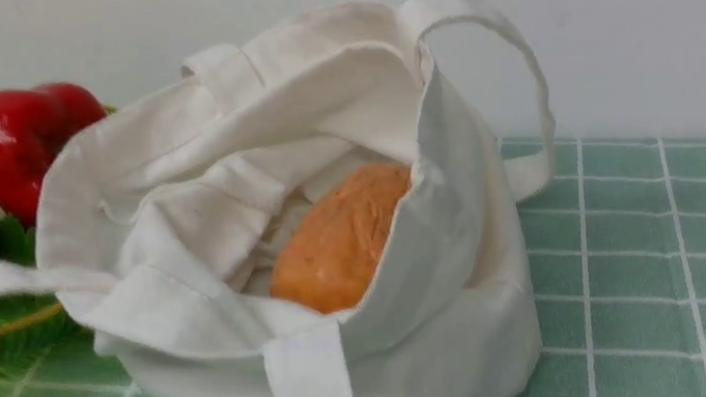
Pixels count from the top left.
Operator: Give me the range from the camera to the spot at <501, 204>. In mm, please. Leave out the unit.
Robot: 357
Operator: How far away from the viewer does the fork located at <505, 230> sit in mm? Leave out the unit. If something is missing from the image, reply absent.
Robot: absent
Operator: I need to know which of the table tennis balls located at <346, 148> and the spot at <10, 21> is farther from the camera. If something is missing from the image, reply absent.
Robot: absent
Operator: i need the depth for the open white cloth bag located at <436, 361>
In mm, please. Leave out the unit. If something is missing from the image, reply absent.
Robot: 327
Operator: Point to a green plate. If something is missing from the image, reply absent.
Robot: absent
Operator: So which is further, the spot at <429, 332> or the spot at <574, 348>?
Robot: spot at <574, 348>
